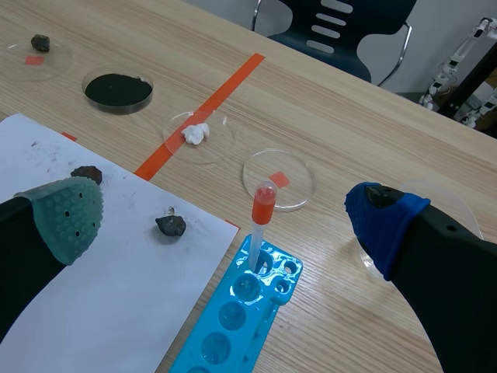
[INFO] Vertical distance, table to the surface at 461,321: 0.228 m.
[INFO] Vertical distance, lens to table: 0.291 m.
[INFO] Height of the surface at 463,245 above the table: 0.238 m.
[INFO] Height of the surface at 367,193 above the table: 0.215 m.
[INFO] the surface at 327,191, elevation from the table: 0.000 m.
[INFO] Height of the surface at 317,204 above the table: 0.000 m.
